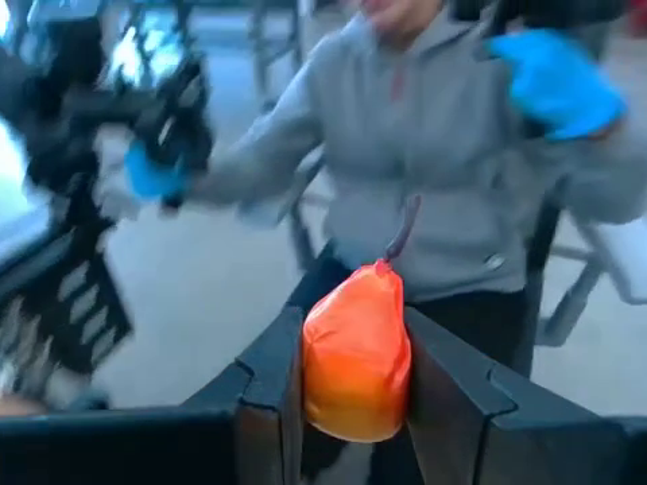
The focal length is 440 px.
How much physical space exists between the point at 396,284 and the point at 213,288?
5.793 feet

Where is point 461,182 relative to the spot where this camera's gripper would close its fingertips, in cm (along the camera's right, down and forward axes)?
(19.2, -10.7, 52.7)

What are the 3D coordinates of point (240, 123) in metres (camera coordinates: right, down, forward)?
(-0.593, -0.850, 3.103)

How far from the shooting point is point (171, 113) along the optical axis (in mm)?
430

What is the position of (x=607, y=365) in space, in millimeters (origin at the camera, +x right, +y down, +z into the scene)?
(856, 373, 1328)

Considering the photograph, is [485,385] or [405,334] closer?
[485,385]

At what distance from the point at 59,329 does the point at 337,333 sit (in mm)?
621

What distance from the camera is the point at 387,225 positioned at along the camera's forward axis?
0.69m

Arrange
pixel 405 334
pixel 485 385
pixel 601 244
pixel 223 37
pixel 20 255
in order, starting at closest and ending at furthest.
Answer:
pixel 485 385
pixel 405 334
pixel 20 255
pixel 601 244
pixel 223 37

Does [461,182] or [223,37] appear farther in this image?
[223,37]

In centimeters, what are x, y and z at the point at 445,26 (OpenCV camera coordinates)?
(15.8, -28.1, 57.0)

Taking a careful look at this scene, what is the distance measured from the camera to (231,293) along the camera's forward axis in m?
1.76

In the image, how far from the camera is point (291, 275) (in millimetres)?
1842

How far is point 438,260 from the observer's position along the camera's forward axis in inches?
26.83

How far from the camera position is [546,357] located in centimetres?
135.4

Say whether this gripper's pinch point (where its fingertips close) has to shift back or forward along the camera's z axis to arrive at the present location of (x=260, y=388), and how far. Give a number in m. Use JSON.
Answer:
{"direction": "back", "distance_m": 0.044}

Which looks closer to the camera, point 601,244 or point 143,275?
point 601,244

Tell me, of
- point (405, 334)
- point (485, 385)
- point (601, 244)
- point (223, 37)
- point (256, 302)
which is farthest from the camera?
point (223, 37)

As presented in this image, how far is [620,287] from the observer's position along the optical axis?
22.42 inches

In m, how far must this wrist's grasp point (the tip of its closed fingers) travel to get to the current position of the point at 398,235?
0.58

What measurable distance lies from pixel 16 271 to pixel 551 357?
1400 millimetres

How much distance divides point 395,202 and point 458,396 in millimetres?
618

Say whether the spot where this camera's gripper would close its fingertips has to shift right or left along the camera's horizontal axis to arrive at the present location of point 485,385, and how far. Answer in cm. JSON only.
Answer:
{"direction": "right", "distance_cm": 1.8}

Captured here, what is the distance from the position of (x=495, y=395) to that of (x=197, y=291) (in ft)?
5.92

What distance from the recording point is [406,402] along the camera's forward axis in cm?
8.8

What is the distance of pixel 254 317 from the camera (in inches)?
65.25

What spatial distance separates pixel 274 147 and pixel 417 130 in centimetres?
21.9
